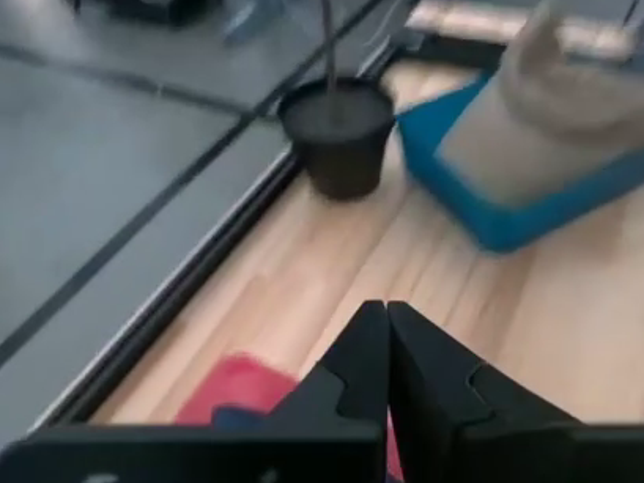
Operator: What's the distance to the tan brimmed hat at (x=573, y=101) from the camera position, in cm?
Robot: I'd say 44.8 cm.
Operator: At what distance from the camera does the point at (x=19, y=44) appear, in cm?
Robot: Roughly 312.0 cm from the viewpoint.
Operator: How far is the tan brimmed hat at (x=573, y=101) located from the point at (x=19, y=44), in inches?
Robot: Around 139.2 in, point to point.
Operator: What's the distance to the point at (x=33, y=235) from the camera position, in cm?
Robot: Maybe 191.3 cm.
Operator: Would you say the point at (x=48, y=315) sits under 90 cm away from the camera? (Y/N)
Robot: N
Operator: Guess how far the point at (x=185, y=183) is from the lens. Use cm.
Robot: Approximately 201.1 cm.
